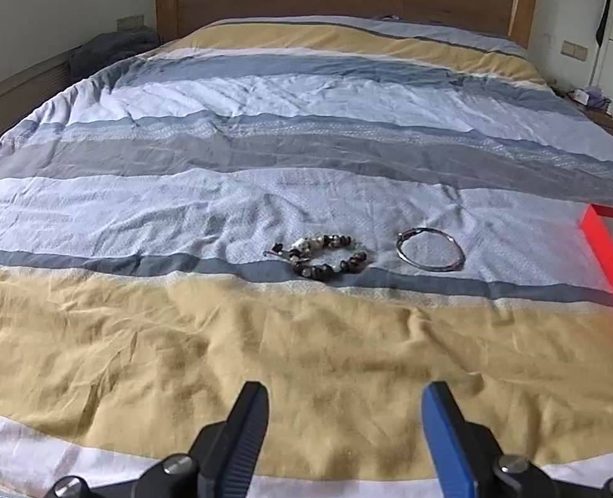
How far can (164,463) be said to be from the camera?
72 mm

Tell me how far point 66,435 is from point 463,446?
267 millimetres

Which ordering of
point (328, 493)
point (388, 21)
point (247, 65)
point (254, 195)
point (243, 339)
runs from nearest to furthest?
point (328, 493) → point (243, 339) → point (254, 195) → point (247, 65) → point (388, 21)

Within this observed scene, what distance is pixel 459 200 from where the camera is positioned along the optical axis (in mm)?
457

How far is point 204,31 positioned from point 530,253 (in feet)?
4.950

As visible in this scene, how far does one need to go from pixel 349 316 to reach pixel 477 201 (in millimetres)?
262

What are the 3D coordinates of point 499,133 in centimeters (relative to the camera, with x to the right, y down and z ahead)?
(37.7, -24.0, 68.5)

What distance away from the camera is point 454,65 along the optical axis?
1267 millimetres

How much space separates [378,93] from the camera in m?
0.853

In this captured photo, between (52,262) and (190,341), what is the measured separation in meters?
0.211

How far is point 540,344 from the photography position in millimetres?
279

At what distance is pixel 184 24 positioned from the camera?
5.420 ft

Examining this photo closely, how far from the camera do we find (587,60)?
5.131ft

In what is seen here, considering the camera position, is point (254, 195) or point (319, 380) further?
point (254, 195)

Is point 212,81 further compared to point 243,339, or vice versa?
point 212,81

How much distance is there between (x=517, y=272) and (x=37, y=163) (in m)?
0.754

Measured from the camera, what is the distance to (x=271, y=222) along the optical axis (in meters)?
0.404

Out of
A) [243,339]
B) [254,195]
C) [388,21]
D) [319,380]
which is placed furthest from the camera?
[388,21]

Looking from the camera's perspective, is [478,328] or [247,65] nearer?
[478,328]

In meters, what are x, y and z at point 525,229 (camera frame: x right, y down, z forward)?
(0.257, -0.029, 0.408)

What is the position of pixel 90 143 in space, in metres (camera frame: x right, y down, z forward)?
(-0.406, -0.204, 0.629)

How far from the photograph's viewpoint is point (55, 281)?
0.335 metres

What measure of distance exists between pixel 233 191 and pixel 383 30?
1.285m
